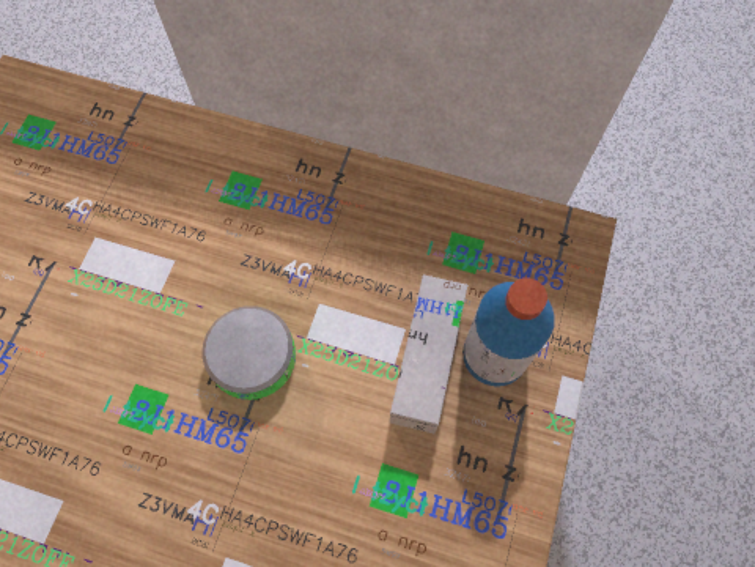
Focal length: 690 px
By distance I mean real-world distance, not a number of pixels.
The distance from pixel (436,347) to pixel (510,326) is 10.1 centimeters.
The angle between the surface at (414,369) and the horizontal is 0°.
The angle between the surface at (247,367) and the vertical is 90°.
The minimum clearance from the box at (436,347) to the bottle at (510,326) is 1.0 centimeters.
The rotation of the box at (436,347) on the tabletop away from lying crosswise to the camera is 76°.
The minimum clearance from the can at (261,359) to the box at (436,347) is 10.2 centimeters.
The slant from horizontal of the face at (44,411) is 0°.
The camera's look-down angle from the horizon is 68°.
